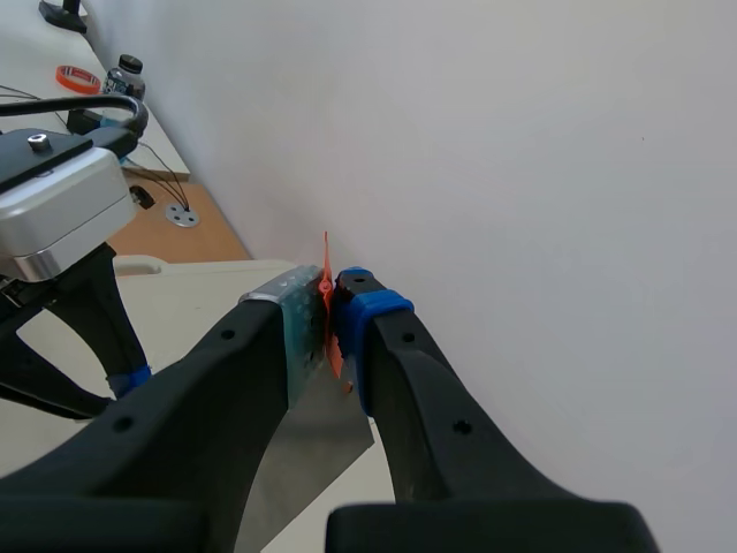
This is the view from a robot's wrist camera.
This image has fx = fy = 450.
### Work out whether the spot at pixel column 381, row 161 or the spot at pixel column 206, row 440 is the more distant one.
The spot at pixel column 381, row 161.

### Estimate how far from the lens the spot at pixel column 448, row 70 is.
641 mm.

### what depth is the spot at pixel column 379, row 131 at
731 mm.

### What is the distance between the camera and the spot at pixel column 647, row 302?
521 mm.

